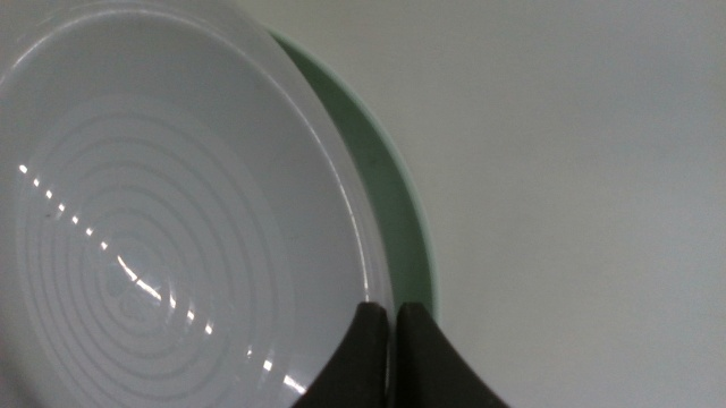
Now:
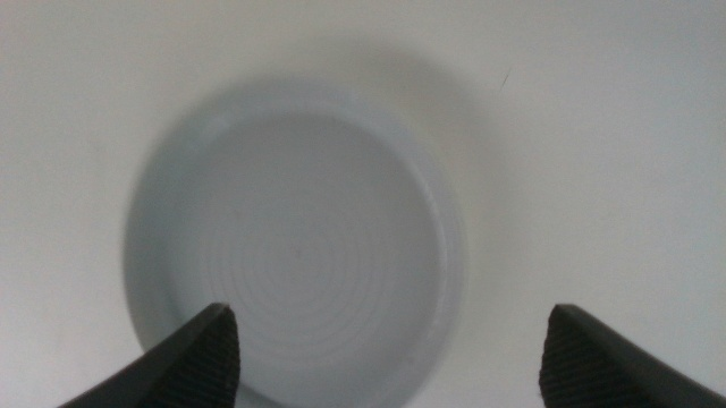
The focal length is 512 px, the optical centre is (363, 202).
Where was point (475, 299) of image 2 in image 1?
[469, 296]
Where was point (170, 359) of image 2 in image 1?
on the gripper
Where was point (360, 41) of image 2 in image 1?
out of view
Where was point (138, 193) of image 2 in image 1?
out of view
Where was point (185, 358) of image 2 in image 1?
on the gripper
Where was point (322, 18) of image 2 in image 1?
out of view
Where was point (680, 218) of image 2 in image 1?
out of view
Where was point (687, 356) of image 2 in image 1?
out of view
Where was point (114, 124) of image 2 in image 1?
out of view
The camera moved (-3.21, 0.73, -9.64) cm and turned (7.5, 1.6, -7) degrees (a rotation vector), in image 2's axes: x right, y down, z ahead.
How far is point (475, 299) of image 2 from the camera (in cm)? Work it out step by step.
In image 1: (469, 296)
Lens distortion: small
With the camera's turn undone = (469, 296) rotated by (-7.5, -1.6, 7) degrees = (441, 378)
Disparity in y = 378 - 299 = 79 px
Pixels from centre = 378 - 202 = 176 px
Depth = (focal length × move down - pixels from centre × move ahead) / disparity = (512 × 0.73 - 176 × (-9.64)) / 79 = (373.76 - (-1696.64)) / 79 = 2070.4 / 79 = 26.2 cm
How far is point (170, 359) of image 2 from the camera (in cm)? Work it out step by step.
In image 1: it moves with the camera, so can't triangulate
Depth by eye ≈ 8.8 cm
